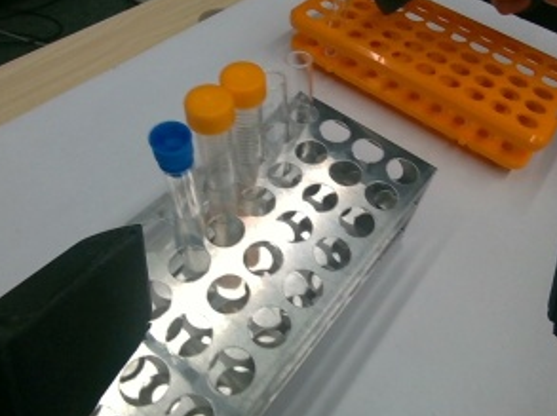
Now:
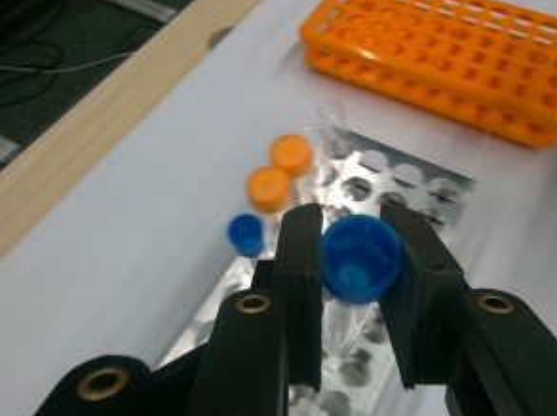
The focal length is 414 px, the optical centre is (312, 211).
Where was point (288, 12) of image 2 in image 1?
[285, 4]
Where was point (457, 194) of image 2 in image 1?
[415, 178]
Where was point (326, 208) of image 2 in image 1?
[274, 164]
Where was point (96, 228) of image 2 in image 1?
[28, 161]
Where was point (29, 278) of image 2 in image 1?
out of view
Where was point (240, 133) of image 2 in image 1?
hidden
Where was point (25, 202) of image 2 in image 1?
out of view
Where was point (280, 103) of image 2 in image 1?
hidden
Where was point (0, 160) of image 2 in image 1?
out of view
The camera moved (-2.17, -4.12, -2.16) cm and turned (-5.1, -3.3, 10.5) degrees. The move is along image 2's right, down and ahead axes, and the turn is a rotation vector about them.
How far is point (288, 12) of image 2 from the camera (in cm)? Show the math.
Same point in image 1: (285, 4)
Lens distortion: small
Without the rotation = (285, 4) rotated by (5.1, 3.3, -10.5) degrees = (266, -36)
Parallax in y = -36 - 12 = -48 px
Pixels from centre = -36 - 211 = -247 px
Depth = (focal length × move down - pixels from centre × move ahead) / parallax = (414 × (-4.12) - (-247) × (-2.16)) / (-48) = (-1705.68 - 533.52) / (-48) = -2239.2 / (-48) = 46.6 cm
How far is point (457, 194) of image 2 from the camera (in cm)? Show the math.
Same point in image 1: (415, 178)
Lens distortion: small
Without the rotation = (415, 178) rotated by (5.1, 3.3, -10.5) degrees = (431, 119)
Parallax in y = 119 - 194 = -75 px
Pixels from centre = 119 - 211 = -92 px
Depth = (focal length × move down - pixels from centre × move ahead) / parallax = (414 × (-4.12) - (-92) × (-2.16)) / (-75) = (-1705.68 - 198.72) / (-75) = -1904.4 / (-75) = 25.4 cm
